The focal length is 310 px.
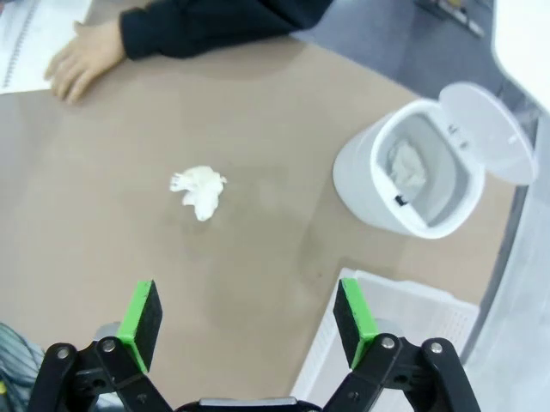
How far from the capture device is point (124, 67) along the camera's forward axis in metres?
0.380

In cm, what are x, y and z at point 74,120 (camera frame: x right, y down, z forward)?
(-29.1, -13.6, 37.6)

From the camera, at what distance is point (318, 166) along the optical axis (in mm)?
411

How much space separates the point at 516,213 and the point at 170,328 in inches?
70.43

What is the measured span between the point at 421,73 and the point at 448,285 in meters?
1.291

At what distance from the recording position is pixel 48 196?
377 mm

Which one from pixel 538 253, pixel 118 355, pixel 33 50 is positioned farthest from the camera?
pixel 538 253

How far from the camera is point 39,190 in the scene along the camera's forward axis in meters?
0.375

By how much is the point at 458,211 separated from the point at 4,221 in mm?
636

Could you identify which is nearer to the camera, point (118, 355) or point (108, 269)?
point (118, 355)

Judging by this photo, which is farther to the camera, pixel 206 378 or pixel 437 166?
pixel 206 378

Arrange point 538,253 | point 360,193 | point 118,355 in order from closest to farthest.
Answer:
point 118,355 → point 360,193 → point 538,253

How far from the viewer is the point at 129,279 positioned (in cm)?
39.4

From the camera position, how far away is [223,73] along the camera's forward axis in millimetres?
394

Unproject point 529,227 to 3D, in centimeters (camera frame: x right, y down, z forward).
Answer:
(135.8, 7.0, 127.4)

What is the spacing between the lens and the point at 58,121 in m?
0.373

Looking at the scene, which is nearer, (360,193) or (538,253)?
(360,193)

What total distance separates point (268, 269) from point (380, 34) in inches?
55.64

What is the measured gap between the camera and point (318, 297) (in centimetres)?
41.8

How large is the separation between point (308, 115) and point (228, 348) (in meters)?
0.342

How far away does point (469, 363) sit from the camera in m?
1.320

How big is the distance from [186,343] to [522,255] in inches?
65.39

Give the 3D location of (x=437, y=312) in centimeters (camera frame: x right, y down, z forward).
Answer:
(25.5, 15.4, 43.0)
